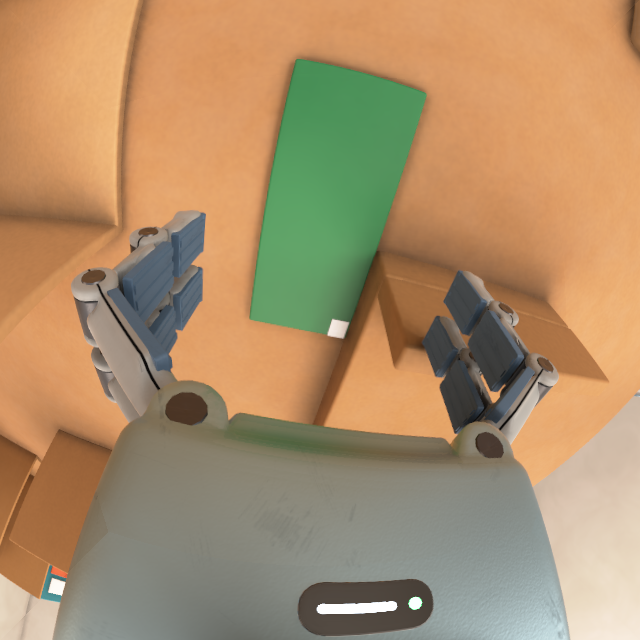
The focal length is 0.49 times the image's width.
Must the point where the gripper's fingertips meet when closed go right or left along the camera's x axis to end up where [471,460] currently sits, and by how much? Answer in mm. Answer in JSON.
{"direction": "right", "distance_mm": 27}

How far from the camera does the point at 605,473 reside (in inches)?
46.69

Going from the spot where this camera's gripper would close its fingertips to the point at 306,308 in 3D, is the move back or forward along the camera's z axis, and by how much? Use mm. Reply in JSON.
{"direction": "forward", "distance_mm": 150}

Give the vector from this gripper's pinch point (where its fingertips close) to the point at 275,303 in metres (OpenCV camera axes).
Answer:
(-0.045, 0.002, 0.147)

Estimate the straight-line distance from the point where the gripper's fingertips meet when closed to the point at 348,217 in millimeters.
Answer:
118

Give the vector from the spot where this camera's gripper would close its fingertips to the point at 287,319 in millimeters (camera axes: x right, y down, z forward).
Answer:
(-35, 17, 158)

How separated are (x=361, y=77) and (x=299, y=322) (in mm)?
226

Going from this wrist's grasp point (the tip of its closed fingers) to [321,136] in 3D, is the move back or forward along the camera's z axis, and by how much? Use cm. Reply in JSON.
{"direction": "forward", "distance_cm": 5.7}

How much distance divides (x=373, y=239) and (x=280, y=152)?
104mm

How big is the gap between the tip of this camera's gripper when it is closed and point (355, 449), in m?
0.10

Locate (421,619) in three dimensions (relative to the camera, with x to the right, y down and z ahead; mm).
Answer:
(14, 41, 27)

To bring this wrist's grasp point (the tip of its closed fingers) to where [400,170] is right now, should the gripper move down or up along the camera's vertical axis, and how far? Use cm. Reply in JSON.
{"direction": "up", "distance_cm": 9.8}

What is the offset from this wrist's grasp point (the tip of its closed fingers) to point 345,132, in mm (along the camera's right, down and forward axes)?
(16, -121, 55)

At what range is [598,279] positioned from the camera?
0.891 ft

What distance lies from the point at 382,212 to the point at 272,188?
0.296 feet

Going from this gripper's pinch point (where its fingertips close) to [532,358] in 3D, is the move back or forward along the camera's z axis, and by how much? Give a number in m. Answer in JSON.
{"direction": "back", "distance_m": 0.057}

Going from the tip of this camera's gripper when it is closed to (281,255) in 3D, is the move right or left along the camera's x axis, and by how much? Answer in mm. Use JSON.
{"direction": "left", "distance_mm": 36}

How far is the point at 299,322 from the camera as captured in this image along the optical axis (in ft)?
1.01

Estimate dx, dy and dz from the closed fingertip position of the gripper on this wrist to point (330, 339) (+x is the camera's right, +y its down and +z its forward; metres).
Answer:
(0.008, 0.039, 0.184)

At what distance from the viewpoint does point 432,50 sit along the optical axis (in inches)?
6.43
